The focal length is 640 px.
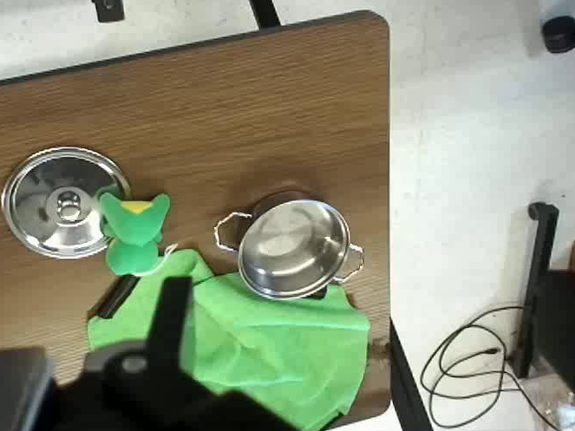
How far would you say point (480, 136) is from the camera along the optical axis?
134.8 centimetres

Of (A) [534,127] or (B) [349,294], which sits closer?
(B) [349,294]

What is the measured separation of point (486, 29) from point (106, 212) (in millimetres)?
960

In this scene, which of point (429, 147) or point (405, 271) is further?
point (405, 271)

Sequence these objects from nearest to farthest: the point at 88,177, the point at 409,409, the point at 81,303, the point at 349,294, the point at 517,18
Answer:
the point at 88,177 → the point at 81,303 → the point at 349,294 → the point at 409,409 → the point at 517,18

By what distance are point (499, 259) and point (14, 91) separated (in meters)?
1.310

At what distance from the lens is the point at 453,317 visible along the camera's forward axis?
62.86 inches

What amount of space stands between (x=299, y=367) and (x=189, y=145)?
0.244 m

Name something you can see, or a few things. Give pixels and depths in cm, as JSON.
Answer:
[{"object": "small green plush animal", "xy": [133, 231], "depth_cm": 49.0}, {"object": "rumpled bright green cloth", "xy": [262, 341], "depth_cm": 58.5}, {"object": "round glossy lid", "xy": [42, 213], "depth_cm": 49.7}]

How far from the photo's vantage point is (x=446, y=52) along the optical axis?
123.2cm

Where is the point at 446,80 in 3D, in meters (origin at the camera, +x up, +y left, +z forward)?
(0.264, -0.309, 1.262)

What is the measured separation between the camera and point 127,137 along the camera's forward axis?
48.7 centimetres

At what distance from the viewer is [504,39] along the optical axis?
1251mm

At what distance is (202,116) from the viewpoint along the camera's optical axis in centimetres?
49.5

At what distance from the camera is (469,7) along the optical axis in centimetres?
119.8

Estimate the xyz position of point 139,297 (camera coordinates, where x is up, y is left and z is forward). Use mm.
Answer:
(-73, 131, 554)

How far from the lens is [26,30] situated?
1.028 meters

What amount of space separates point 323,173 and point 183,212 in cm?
12.4
